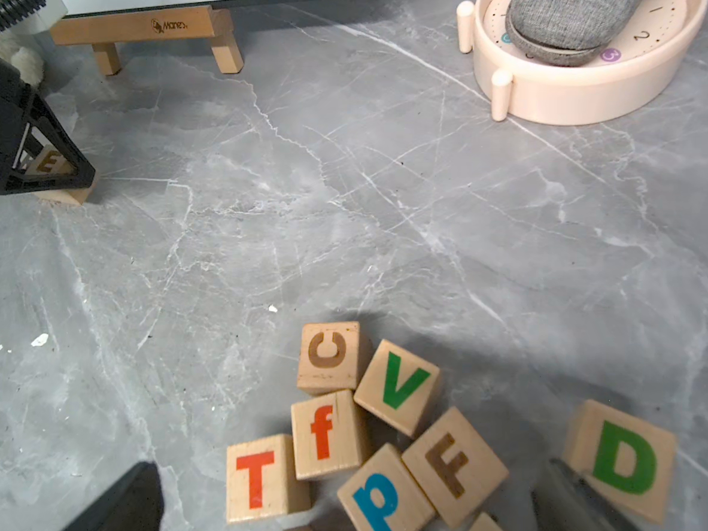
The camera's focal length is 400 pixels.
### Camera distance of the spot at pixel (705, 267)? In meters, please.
roughly 0.203 m

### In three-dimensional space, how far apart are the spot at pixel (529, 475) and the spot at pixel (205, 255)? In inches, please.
roughly 8.8 in

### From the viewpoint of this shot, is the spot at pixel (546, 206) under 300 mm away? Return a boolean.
true

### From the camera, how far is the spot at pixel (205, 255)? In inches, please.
roughly 10.8 in

